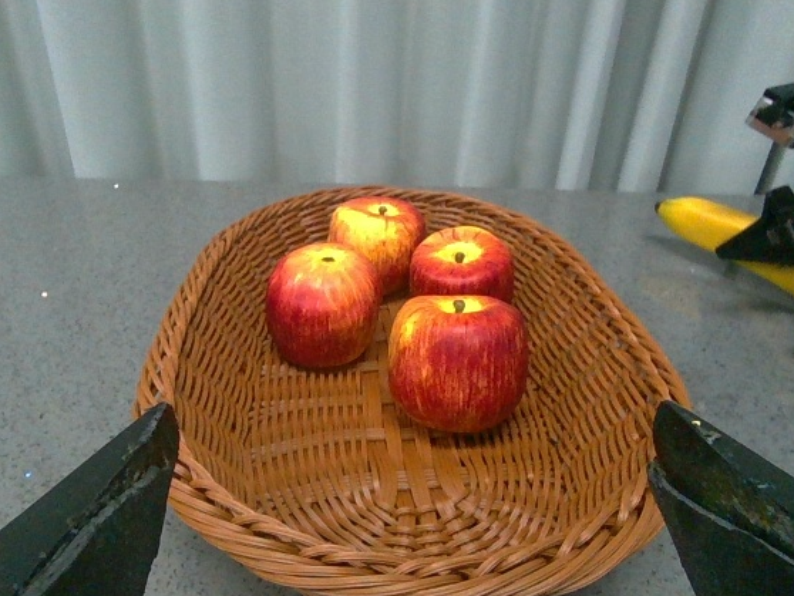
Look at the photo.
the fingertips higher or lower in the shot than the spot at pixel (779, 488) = higher
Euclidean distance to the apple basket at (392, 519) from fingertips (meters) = 0.165
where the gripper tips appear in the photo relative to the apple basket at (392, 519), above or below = above
